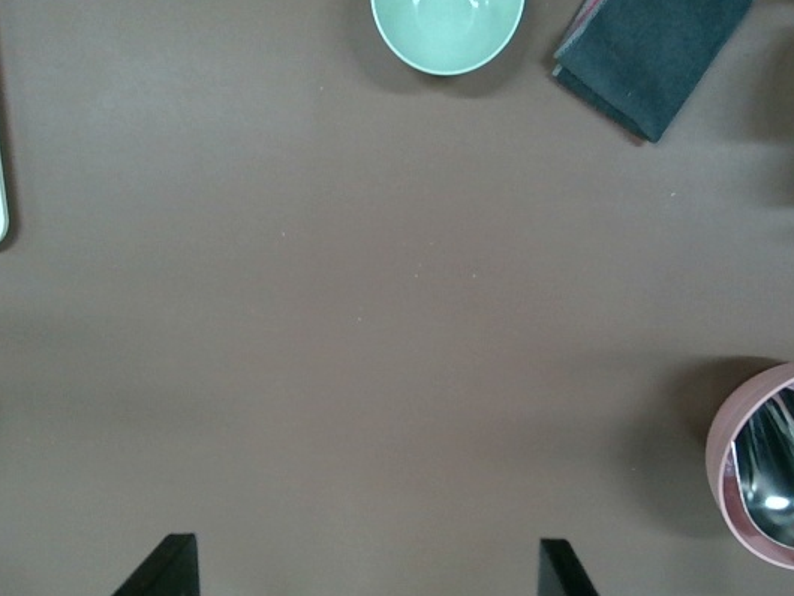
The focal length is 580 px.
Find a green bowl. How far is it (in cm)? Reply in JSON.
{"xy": [445, 27], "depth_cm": 49.2}
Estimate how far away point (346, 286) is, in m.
0.562
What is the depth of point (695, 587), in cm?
63.3
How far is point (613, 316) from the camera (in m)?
0.563
